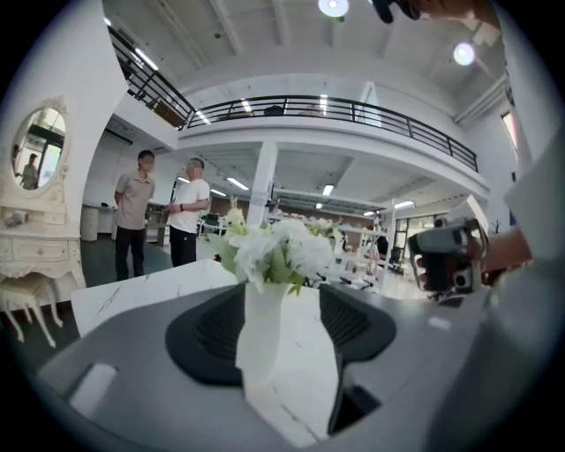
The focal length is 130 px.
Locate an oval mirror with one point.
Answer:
(34,149)

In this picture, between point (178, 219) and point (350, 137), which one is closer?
point (178, 219)

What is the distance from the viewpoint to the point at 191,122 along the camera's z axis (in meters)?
2.577

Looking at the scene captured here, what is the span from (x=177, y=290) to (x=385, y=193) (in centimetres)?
514.3

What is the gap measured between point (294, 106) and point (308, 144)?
1.286 metres

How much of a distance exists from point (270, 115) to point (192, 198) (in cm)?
239.3

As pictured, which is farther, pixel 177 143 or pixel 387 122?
pixel 177 143

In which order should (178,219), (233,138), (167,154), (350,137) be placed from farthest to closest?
(167,154) → (233,138) → (350,137) → (178,219)

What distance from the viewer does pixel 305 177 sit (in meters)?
3.871

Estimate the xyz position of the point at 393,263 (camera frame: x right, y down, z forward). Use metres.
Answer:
(5.034, 1.937, 4.935)

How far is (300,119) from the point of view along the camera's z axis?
72.90 inches

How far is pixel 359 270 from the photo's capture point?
2303 millimetres

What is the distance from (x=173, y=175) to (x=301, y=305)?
506.7cm

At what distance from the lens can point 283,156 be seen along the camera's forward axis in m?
2.987

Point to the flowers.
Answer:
[274,247]

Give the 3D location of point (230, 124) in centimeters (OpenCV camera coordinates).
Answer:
(-96.7, -179.8, 203.9)

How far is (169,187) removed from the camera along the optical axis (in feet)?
11.361

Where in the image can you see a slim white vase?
(264, 322)

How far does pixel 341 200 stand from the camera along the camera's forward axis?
1.993m

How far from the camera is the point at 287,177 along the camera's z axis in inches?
162.57
